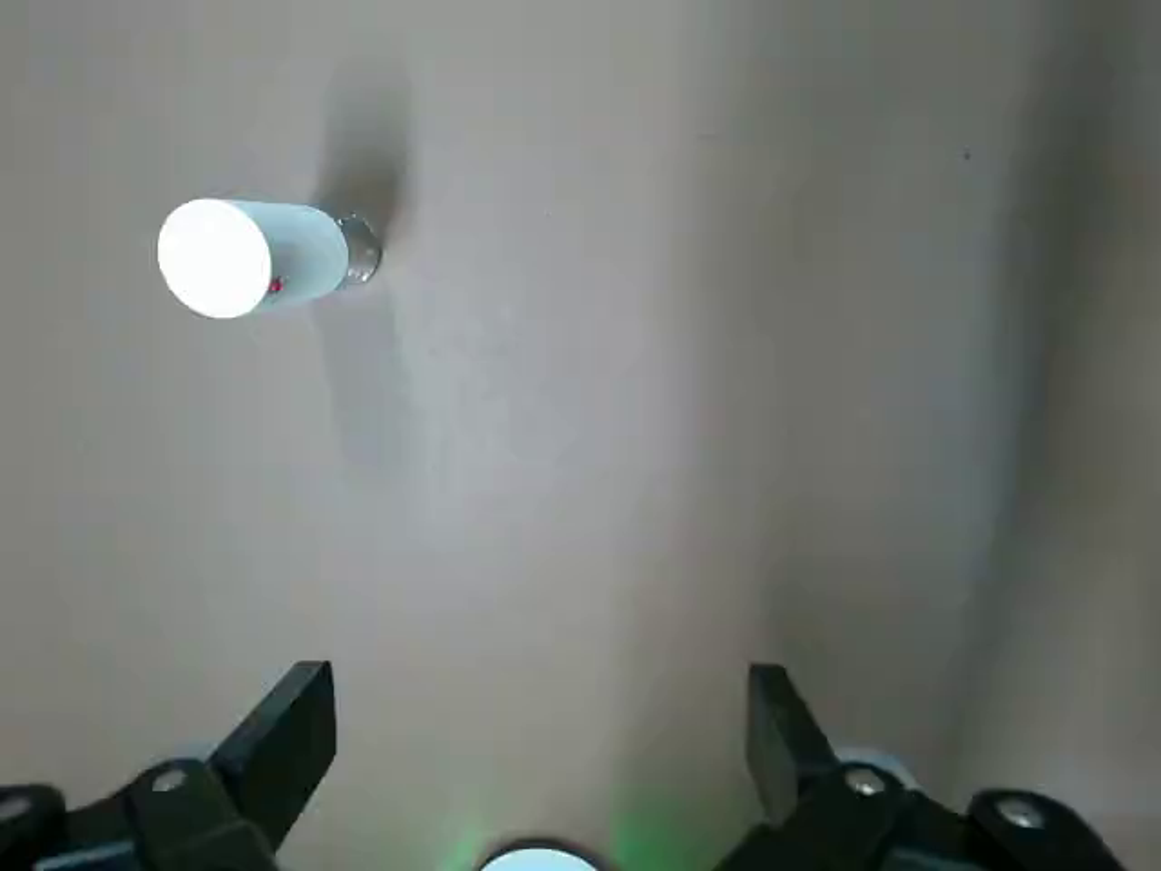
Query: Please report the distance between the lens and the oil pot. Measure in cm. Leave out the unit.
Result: 35.7
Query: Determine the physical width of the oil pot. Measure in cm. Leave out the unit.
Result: 5.9
